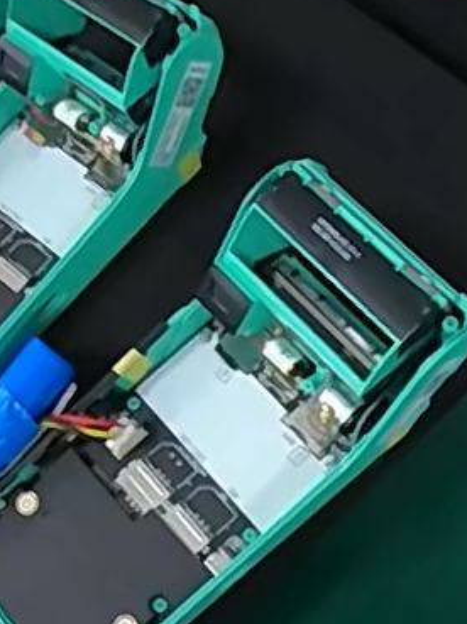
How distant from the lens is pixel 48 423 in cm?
30.3

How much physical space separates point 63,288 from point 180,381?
0.055 meters

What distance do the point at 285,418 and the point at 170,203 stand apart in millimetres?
95

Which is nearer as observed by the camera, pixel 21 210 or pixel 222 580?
pixel 222 580

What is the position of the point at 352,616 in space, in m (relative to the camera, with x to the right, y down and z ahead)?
(0.043, 0.110, 0.339)

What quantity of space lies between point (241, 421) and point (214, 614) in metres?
0.063

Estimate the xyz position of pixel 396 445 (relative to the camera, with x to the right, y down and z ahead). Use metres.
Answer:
(0.053, 0.044, 0.310)

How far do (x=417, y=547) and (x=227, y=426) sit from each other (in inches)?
3.54

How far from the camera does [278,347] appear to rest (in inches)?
11.76

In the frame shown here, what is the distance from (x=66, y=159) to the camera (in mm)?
359

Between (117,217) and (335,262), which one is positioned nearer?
(335,262)

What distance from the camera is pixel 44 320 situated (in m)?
0.337

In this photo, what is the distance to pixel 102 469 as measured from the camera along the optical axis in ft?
1.033

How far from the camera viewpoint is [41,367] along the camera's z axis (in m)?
0.304

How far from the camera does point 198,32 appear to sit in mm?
314

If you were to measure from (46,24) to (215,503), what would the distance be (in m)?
0.182

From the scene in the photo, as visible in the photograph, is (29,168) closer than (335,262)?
No

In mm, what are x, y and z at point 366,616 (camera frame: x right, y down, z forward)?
(48, 110, 341)

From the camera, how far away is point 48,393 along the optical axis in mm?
306

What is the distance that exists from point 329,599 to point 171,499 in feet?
0.246

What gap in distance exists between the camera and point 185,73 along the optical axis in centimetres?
31.7
